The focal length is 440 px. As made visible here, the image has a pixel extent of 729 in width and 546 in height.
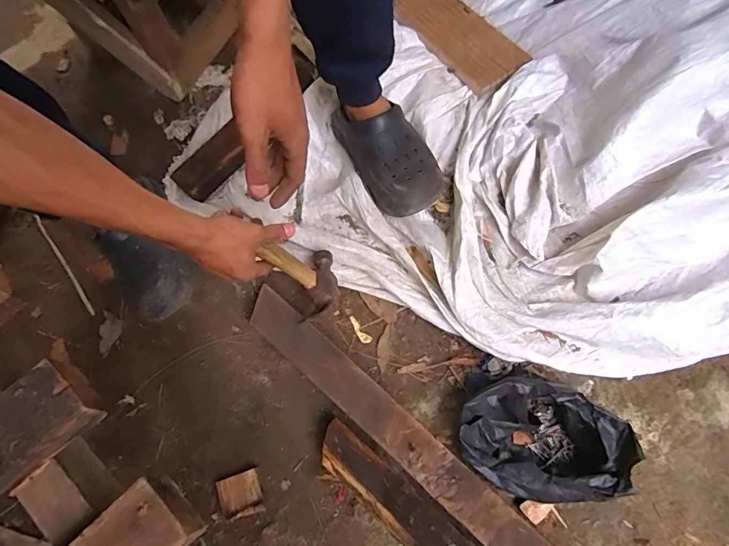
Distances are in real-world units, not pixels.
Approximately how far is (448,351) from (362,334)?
135 mm

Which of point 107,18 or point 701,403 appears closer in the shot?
point 701,403

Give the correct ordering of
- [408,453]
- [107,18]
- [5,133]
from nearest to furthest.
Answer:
[5,133], [408,453], [107,18]

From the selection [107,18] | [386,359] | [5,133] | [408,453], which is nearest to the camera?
[5,133]

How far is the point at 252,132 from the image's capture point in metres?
0.362

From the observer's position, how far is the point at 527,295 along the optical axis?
652 mm

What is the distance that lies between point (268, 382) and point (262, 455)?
0.339ft

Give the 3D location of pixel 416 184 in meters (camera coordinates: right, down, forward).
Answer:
(0.078, -0.131, 0.655)

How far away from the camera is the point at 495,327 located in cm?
62.8

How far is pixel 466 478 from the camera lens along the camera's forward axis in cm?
55.7

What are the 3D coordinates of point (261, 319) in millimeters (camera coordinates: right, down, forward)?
(-152, 69, 643)

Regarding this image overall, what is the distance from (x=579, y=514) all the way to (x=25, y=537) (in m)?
0.757

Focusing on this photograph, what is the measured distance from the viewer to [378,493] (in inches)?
21.88

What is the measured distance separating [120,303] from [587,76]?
0.867 meters

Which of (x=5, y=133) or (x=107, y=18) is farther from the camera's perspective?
(x=107, y=18)

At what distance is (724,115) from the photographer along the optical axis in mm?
627

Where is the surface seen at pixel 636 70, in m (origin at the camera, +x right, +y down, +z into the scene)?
(0.412, -0.306, 0.669)

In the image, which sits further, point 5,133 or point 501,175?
point 501,175

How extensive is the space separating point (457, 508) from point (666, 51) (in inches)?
27.45

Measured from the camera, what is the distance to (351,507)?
59.2 cm

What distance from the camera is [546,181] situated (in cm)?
67.0

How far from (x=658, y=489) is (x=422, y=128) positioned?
0.646 meters

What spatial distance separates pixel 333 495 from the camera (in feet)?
1.970
